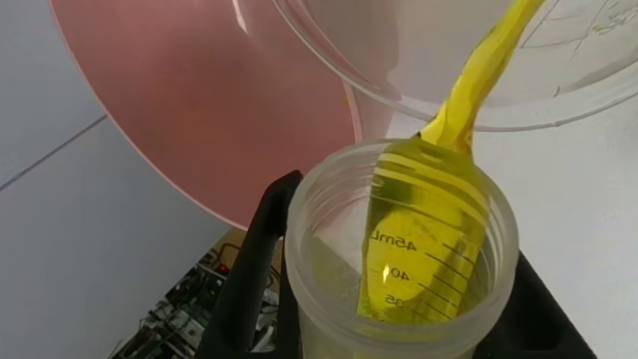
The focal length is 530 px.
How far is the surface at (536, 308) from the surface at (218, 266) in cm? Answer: 264.6
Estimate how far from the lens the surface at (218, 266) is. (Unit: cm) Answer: 264.0
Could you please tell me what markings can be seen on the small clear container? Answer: It has measuring lines with numbers such as 40 and 45 mL, which appear mirrored.
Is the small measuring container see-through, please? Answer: Yes, it is.
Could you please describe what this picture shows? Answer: A black gripper holds a clear measuring container with something bright yellow in and above it, beside a large pink round object and another clear container on a pale surface.
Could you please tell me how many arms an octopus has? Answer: Eight arms.
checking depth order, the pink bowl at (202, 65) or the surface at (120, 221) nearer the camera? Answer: pink bowl at (202, 65)
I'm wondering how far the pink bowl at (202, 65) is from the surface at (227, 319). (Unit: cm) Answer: 19.3
